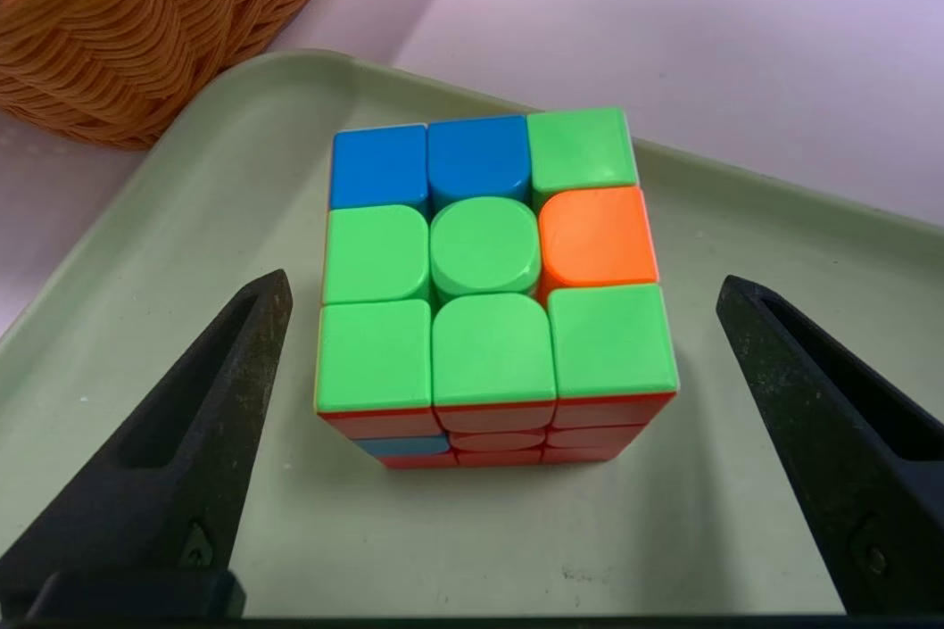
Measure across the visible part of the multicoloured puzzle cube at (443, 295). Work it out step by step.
Physical size ≈ 5.4 cm
Endpoints: (322, 305), (658, 280)
Size in pixels = √((658 - 322)² + (305 - 280)²) = 337 px
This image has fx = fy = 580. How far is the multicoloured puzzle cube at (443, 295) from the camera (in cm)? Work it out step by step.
Depth = focal length · physical size / size in pixels = 580 · 5.4 / 337 = 9.3 cm
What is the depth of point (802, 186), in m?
0.164
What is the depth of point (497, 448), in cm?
11.6
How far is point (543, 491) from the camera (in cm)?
13.5
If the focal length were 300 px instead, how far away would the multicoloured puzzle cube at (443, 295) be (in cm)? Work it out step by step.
Depth = focal length · physical size / size in pixels = 300 · 5.4 / 337 = 4.8 cm
